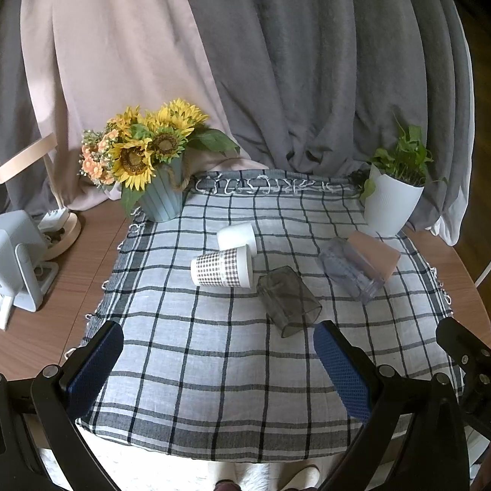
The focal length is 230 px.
**would the check-patterned paper cup located at (224, 268) be more than 2 centimetres across
Options: No | Yes**
Yes

**From the camera's point of view, is the check-patterned paper cup located at (224, 268) or the checked cloth located at (205, 379) farther away?
Options: the check-patterned paper cup | the checked cloth**
the check-patterned paper cup

**Check the length of the check-patterned paper cup located at (224, 268).
Options: 10 centimetres | 15 centimetres**
10 centimetres

